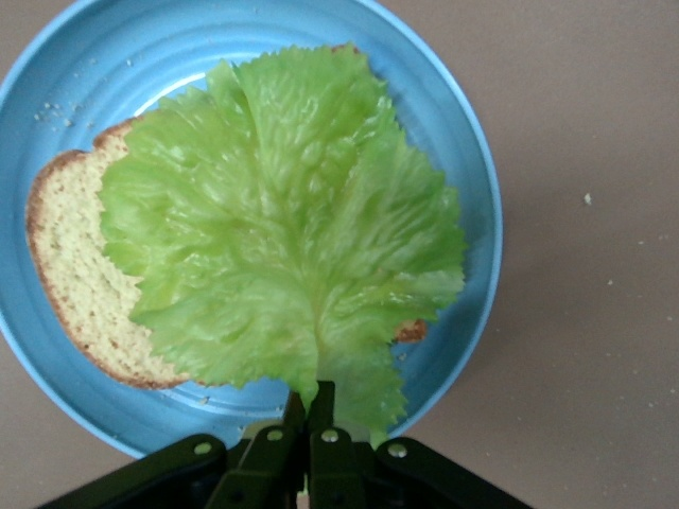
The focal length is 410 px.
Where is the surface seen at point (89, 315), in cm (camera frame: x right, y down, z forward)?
(-10.1, 2.4, 16.3)

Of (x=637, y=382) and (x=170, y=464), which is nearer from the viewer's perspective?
(x=170, y=464)

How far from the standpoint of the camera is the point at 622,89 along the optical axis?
171mm

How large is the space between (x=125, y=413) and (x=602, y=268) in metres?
0.22

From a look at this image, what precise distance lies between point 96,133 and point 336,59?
0.331 ft

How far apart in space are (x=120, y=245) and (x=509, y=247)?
15.8cm

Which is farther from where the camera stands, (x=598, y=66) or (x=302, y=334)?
(x=598, y=66)

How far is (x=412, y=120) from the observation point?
6.32 inches

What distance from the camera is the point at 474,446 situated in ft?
0.65

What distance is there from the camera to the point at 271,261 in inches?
5.60

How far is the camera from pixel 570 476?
0.662 feet

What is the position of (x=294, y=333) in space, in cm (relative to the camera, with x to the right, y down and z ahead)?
(-1.7, 2.7, 14.3)

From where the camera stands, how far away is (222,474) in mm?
107

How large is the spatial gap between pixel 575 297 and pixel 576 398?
0.165ft

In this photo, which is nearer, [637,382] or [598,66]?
[598,66]

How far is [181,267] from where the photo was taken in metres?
0.14

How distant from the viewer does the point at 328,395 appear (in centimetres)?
14.2
